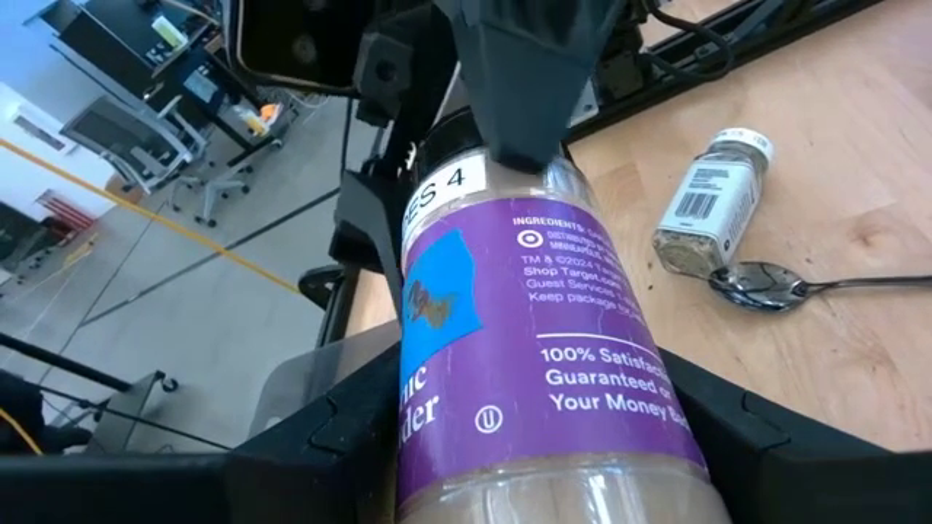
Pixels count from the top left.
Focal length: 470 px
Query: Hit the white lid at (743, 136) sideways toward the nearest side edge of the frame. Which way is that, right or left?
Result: right
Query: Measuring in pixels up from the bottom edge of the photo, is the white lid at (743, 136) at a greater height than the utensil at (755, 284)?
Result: yes
